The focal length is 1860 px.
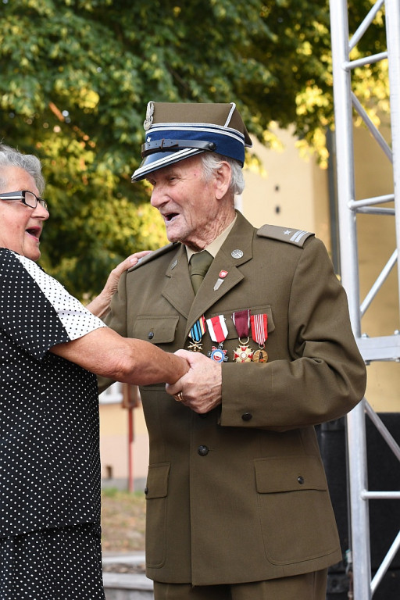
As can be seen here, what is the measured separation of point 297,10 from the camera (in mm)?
17689

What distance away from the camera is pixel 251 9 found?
1605cm

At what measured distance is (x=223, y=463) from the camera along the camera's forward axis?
5.17 meters

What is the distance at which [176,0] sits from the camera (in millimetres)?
16188

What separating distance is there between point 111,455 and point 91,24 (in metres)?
22.4

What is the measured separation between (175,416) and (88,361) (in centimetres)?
78

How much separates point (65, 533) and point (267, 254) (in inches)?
49.4

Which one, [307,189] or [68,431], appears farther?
[307,189]

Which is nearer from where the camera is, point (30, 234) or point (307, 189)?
point (30, 234)

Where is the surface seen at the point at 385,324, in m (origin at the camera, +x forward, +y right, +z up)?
(10.14, 1.01, -0.13)

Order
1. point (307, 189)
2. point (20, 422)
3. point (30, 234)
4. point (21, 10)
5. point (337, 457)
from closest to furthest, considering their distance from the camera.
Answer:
1. point (20, 422)
2. point (30, 234)
3. point (337, 457)
4. point (21, 10)
5. point (307, 189)

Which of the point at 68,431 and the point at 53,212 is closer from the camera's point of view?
the point at 68,431

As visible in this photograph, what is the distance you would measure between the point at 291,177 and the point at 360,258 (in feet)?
56.2

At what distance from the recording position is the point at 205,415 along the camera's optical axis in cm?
523

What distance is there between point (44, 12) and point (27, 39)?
0.25 meters

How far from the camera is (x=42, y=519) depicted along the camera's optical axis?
452cm

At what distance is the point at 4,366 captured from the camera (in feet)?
15.1

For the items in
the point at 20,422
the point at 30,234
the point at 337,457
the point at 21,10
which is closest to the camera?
the point at 20,422

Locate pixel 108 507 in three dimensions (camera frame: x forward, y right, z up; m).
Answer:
(28.81, -1.41, -3.22)

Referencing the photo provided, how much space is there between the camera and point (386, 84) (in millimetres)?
17492

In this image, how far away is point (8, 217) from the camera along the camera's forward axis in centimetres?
526

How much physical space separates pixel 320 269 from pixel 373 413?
3.32 m

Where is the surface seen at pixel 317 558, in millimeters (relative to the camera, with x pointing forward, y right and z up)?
(5051, 320, -702)
